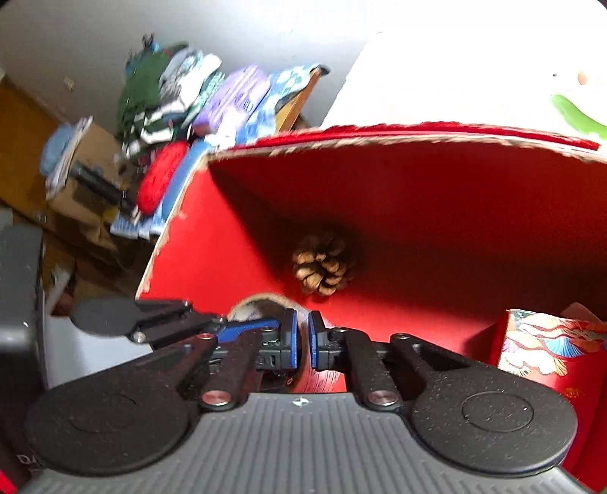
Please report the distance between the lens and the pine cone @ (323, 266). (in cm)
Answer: 21.6 centimetres
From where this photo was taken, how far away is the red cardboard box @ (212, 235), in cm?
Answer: 21.3 centimetres
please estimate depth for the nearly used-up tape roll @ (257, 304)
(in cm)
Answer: 19.9 centimetres
